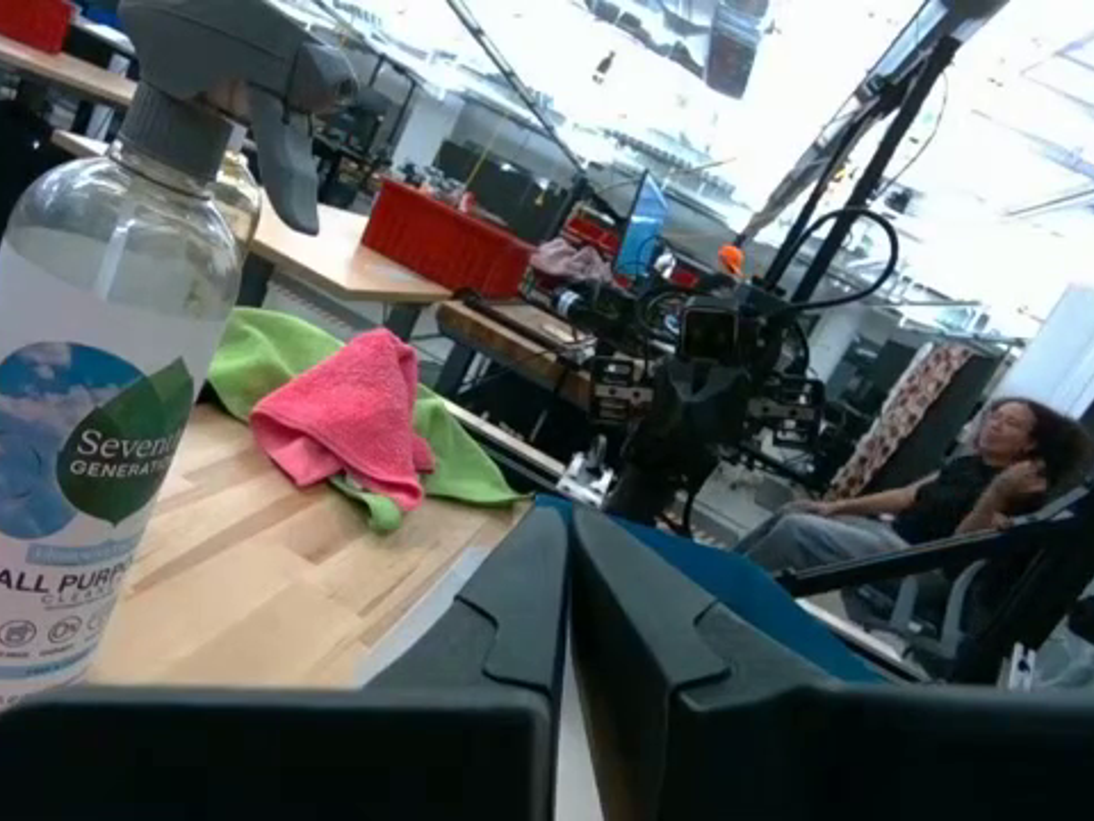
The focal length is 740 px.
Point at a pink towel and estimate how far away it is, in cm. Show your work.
Pixel: (333, 420)
Edges: (316, 368), (409, 509)
Apparent size = √((409 - 316)² + (509 - 368)²) = 169 px
Actual size ≈ 14.7 cm
Distance from the camera = focal length × actual size / apparent size = 740 × 14.7 / 169 = 64.4 cm
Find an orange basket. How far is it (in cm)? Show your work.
Pixel: (466, 254)
Edges: (374, 212), (521, 280)
Apparent size = √((521 - 374)² + (280 - 212)²) = 162 px
Actual size ≈ 52.0 cm
Distance from the camera = focal length × actual size / apparent size = 740 × 52.0 / 162 = 237.5 cm
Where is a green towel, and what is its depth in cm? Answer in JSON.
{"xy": [274, 345], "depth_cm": 68.3}
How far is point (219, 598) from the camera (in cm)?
40.4
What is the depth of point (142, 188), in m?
0.231
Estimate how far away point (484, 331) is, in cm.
192.0
